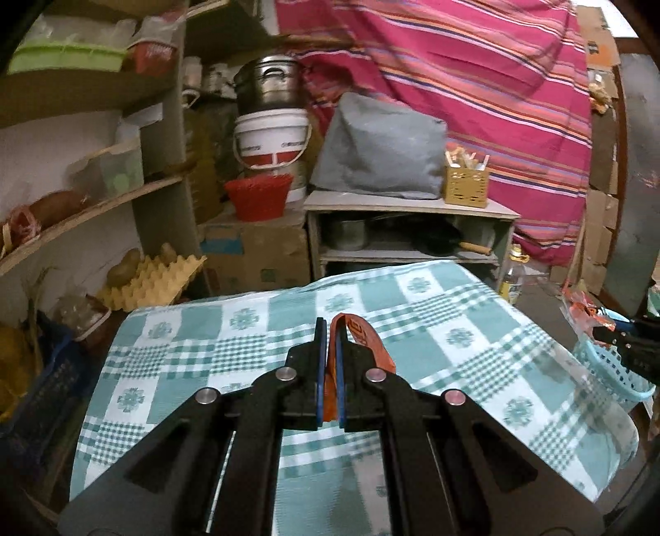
Question: Checking: how far is the green checked tablecloth at [215, 359] from my camera right now?
[A] 10 cm [B] 18 cm [C] 32 cm [D] 6 cm
Answer: [C] 32 cm

Question: Is the cardboard box at [256, 256] nearer the camera than the spot at pixel [172, 389], or is it the reverse?
[A] the spot at pixel [172, 389] [B] the cardboard box at [256, 256]
Answer: [A] the spot at pixel [172, 389]

Question: Is the spot at pixel [114, 280] located more distant from the camera compared to the spot at pixel [236, 81]?
[A] No [B] Yes
Answer: [A] No

Question: Which is further into the scene, the spot at pixel [503, 190] or the spot at pixel [175, 109]?
[A] the spot at pixel [175, 109] [B] the spot at pixel [503, 190]
Answer: [B] the spot at pixel [503, 190]

Question: The green checked tablecloth at [215, 359] is how far from the spot at pixel [114, 280]?
[A] 241 cm [B] 523 cm [C] 51 cm [D] 111 cm
Answer: [C] 51 cm

Question: Who's closer to the camera, the spot at pixel [322, 344] or the spot at pixel [133, 217]?
[A] the spot at pixel [133, 217] [B] the spot at pixel [322, 344]
Answer: [B] the spot at pixel [322, 344]

Question: Let me check the distance from the spot at pixel [322, 344] to the cardboard box at [256, 256].
[A] 261 cm [B] 69 cm [C] 134 cm [D] 35 cm
Answer: [B] 69 cm

Question: Work out how far the spot at pixel [503, 190] is from the spot at pixel [175, 109].
[A] 84 cm [B] 140 cm
Answer: [B] 140 cm

